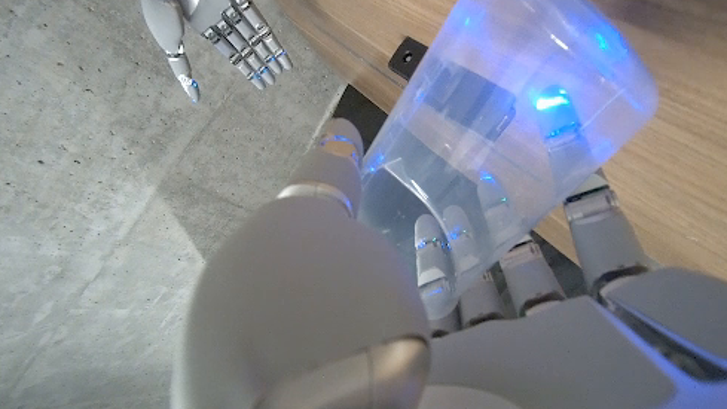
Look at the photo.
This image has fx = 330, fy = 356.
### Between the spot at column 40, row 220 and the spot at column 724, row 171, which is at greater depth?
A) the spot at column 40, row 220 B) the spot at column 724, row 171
A) the spot at column 40, row 220

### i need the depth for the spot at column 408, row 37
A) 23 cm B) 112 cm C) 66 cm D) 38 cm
D) 38 cm

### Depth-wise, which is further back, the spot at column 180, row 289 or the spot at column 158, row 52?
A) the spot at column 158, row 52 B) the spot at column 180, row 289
B) the spot at column 180, row 289

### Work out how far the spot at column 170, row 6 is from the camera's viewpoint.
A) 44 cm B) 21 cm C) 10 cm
A) 44 cm

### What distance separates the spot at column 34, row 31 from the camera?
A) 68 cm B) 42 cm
A) 68 cm

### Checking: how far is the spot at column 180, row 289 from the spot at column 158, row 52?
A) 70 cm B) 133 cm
A) 70 cm

